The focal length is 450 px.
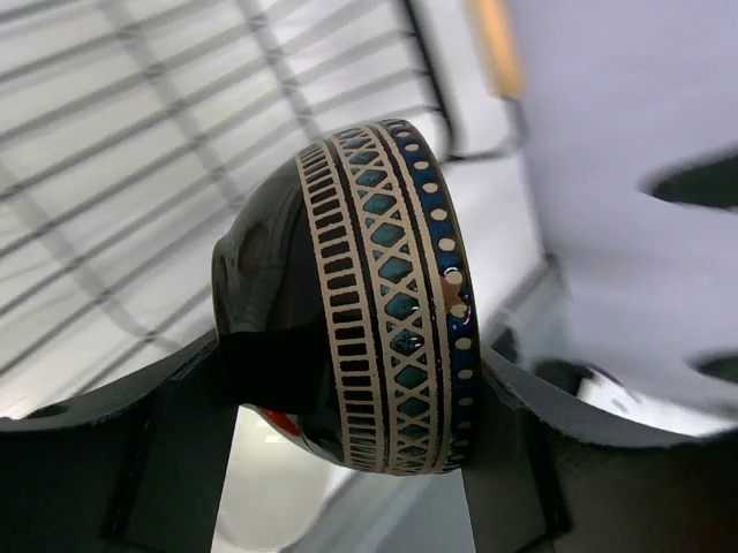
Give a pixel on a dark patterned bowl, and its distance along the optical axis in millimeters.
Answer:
[369,300], 97 millimeters

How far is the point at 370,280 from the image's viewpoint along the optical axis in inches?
3.83

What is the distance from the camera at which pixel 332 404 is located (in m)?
0.103

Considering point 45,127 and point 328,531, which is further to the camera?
point 328,531

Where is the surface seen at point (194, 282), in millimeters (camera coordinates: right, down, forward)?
(-136, 3, 353)

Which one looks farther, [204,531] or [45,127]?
[45,127]

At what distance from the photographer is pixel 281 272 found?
10.6cm

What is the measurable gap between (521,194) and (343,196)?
2.157 ft

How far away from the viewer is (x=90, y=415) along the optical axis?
72 millimetres

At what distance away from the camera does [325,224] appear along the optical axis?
103mm

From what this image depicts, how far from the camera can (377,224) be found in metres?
0.100

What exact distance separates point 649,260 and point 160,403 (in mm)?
757

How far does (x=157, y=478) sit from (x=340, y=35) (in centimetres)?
45.4

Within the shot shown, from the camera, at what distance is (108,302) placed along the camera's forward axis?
0.310m

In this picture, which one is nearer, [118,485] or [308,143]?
[118,485]

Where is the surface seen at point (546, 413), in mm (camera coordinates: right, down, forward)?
(30, 23, 77)

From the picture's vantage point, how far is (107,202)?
30.5cm

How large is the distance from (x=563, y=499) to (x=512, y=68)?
0.291 m
